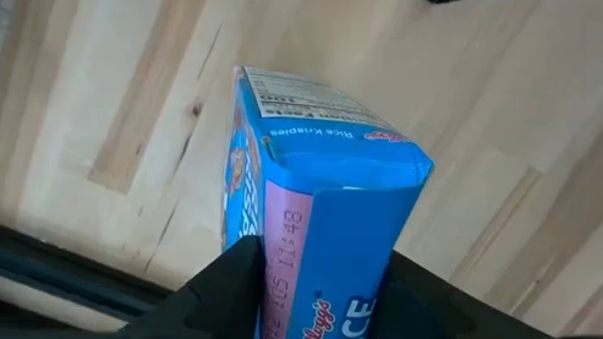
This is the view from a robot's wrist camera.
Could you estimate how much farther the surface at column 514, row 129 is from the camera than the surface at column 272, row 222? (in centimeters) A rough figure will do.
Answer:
The surface at column 514, row 129 is farther by 17 centimeters.
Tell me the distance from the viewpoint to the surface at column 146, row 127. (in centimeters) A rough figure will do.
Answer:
The camera is 22 centimeters from the surface at column 146, row 127.
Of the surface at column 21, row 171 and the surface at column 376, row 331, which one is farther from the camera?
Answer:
The surface at column 21, row 171 is the more distant one.
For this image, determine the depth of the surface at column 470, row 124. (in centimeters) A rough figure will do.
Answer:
Around 24 centimeters.
